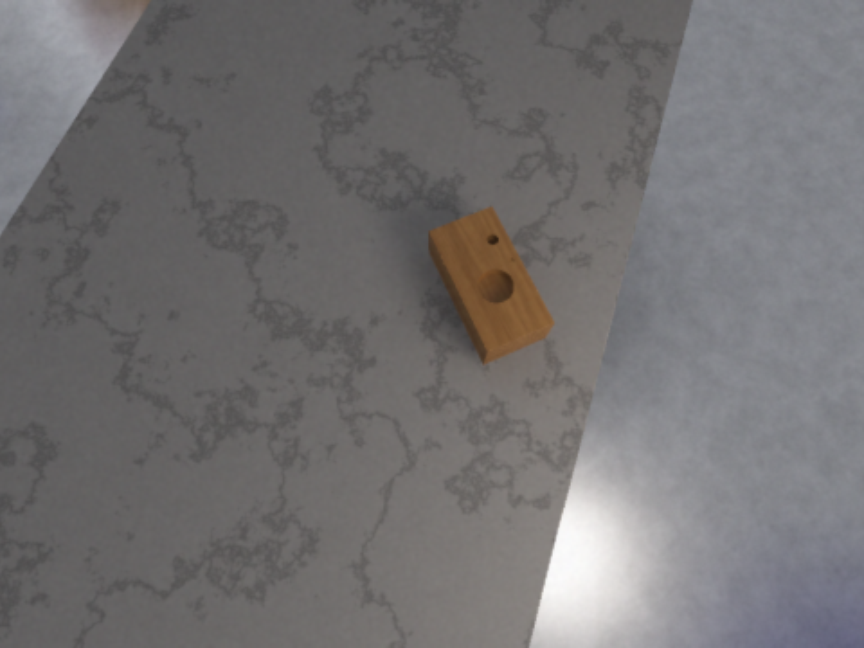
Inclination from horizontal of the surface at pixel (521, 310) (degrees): 0°
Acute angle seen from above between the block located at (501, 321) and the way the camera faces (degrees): 23°
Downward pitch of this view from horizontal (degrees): 72°
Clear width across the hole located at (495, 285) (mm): 41 mm
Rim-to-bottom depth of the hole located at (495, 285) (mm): 15 mm
